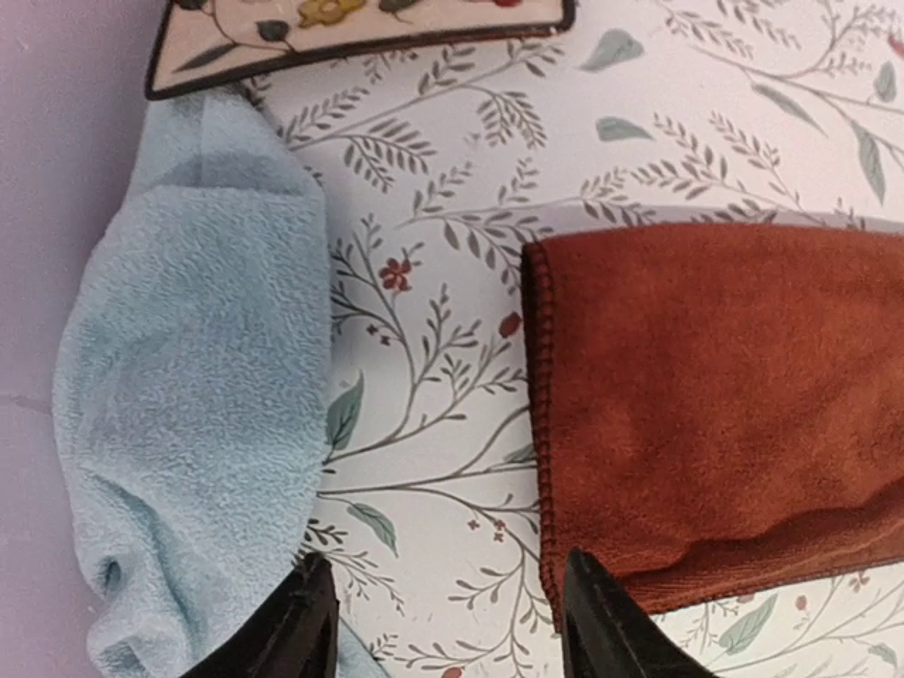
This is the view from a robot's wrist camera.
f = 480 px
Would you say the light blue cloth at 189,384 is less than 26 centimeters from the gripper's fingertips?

Yep.

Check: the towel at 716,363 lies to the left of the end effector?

Nope.

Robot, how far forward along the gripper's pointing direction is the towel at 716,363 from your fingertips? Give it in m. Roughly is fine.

0.07

